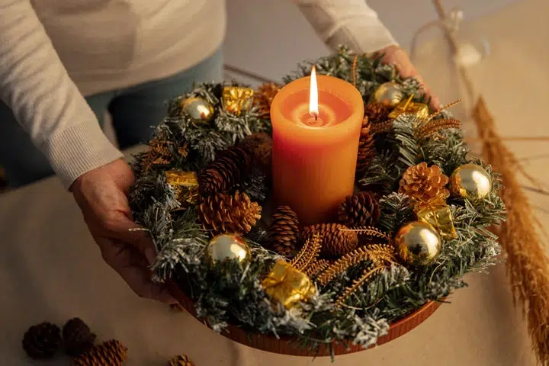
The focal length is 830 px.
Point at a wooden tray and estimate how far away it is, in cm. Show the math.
Pixel: (300, 351)
Edge pixels: (176, 299), (428, 317)
Span in the image = sqrt((428 - 176)^2 + (317 - 299)^2) = 253 px
True span ≈ 20.1 cm
Depth = focal length * true span / span in the image = 830 * 20.1 / 253 = 65.9 cm
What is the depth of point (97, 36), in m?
0.894
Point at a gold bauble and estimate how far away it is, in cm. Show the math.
Pixel: (418, 243)
Edge pixels: (394, 239), (441, 247)
Span in the image = sqrt((441 - 394)^2 + (247 - 239)^2) = 48 px
True span ≈ 3.9 cm
Depth = focal length * true span / span in the image = 830 * 3.9 / 48 = 67.4 cm
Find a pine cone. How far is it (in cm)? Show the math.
Pixel: (228, 213)
Edge pixels: (197, 212), (260, 214)
Span in the image = sqrt((260 - 197)^2 + (214 - 212)^2) = 63 px
True span ≈ 5.4 cm
Depth = focal length * true span / span in the image = 830 * 5.4 / 63 = 71.1 cm
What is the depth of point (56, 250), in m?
0.891
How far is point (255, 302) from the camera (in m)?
0.634
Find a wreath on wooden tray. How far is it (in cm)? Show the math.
Pixel: (316, 261)
Edge pixels: (133, 209), (502, 215)
Span in the image = sqrt((502 - 133)^2 + (215 - 209)^2) = 369 px
True span ≈ 31.6 cm
Depth = focal length * true span / span in the image = 830 * 31.6 / 369 = 71.1 cm
